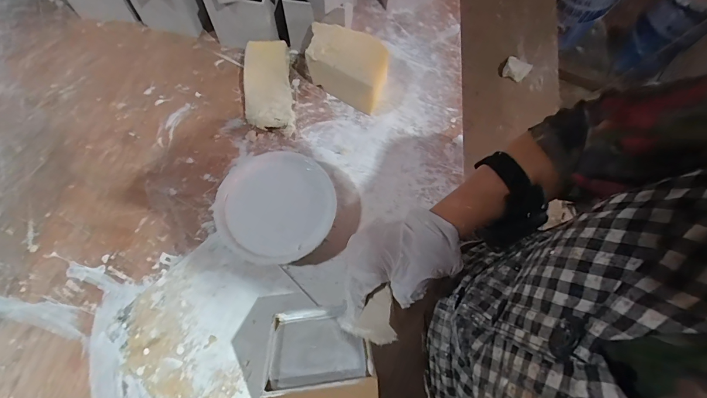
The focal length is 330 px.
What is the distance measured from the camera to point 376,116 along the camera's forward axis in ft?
2.032

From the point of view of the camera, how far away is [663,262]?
171mm

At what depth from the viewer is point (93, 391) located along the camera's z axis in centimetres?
44.0

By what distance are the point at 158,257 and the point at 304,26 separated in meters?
0.469

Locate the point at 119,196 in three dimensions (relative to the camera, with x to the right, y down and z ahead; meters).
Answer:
(-0.380, -0.004, 0.544)

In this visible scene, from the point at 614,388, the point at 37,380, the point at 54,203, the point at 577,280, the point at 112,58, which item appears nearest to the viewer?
the point at 614,388

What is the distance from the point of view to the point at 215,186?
55.9 centimetres

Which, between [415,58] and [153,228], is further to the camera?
[415,58]

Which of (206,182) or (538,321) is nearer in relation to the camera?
(538,321)

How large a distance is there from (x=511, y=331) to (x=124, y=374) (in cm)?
49.1

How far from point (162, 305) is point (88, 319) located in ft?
0.338

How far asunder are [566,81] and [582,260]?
1.627 m

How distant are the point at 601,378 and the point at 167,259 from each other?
53.6cm

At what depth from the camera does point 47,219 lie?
524 mm

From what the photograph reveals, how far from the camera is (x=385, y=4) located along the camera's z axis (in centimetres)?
72.3

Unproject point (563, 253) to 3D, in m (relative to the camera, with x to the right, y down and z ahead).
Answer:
(0.141, 0.036, 0.225)

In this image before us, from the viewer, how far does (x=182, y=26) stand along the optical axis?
0.678 metres

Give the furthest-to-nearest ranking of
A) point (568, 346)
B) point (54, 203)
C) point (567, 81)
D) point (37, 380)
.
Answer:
point (567, 81), point (54, 203), point (37, 380), point (568, 346)

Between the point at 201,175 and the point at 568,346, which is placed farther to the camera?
the point at 201,175

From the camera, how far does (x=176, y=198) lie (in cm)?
54.7

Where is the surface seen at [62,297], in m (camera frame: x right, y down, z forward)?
(-0.421, 0.142, 0.483)

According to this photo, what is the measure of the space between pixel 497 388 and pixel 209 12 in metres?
0.715

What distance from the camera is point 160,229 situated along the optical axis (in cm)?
52.8
